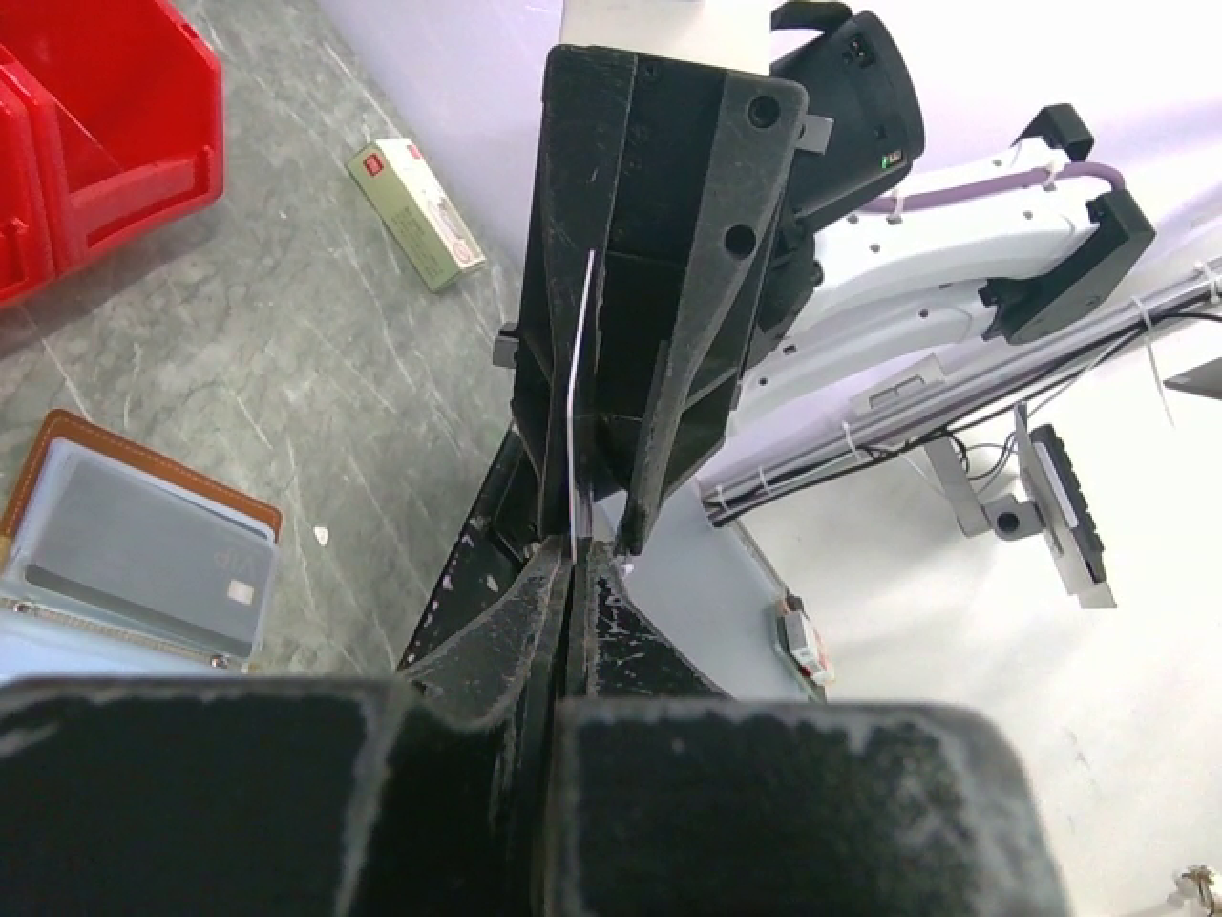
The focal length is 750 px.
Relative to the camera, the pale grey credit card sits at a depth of 29.4 centimetres.
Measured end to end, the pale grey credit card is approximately 8.5 centimetres.
